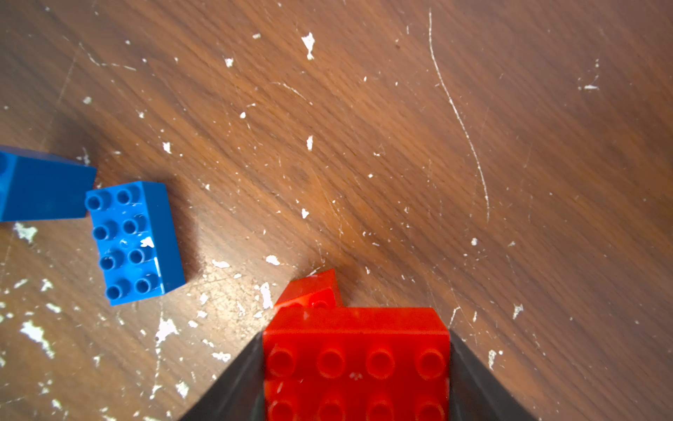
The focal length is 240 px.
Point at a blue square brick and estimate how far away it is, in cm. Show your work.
Pixel: (134, 230)
Edges: (123, 185), (146, 297)
Size in pixels = √((146 - 123)² + (297 - 185)²) = 114 px
Physical size ≈ 6.2 cm
Distance = focal length × physical size / size in pixels = 240 × 6.2 / 114 = 13.1 cm
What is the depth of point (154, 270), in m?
0.14
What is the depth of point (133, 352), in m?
0.16
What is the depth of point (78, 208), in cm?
15.0
